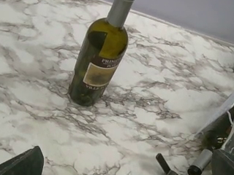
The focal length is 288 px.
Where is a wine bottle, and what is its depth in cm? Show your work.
Location: (99, 61)
Edge pixels: (86, 32), (124, 51)
Apparent span = sqrt((124 - 86)**2 + (51 - 32)**2) = 42 px
Real span ~ 7.1 cm
Depth = focal length * real span / apparent span = 288 * 7.1 / 42 = 48.7 cm
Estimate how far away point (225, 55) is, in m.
0.916
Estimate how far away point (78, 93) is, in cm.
58.9
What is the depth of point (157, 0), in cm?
82.5
